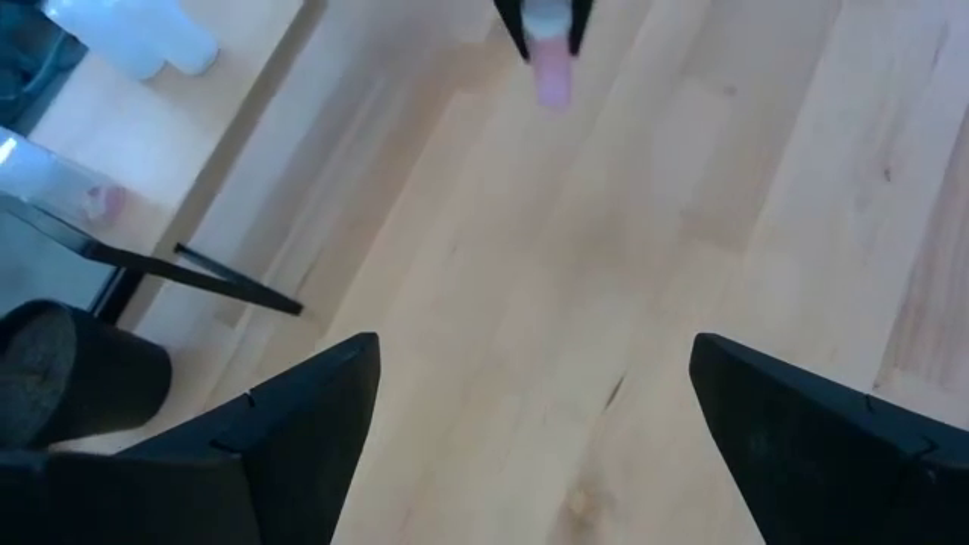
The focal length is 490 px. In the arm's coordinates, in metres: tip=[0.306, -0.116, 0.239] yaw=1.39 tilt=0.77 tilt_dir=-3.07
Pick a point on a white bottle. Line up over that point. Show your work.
White bottle: at (132, 50)
Where the gripper would land: (592, 438)
Error right in the image ≈ -0.285 m
Error up in the image ≈ 0.249 m
Image right, in the arm's axes = (cos(yaw), sin(yaw)) = (cos(1.39), sin(1.39)) = (0.180, 0.984)
Image up, in the arm's axes = (-sin(yaw), cos(yaw)) = (-0.984, 0.180)
Move = error right × image right + error up × image up = -0.285 × (0.180, 0.984) + 0.249 × (-0.984, 0.180) = (-0.296, -0.236) m
Goal = tip + move = (0.306, -0.116) + (-0.296, -0.236) = (0.010, -0.352) m
Length of the move = √((-0.296)² + (-0.236)²) = 0.379 m
Lined up already (within 0.02 m)? 0.379 ≥ 0.02, so no
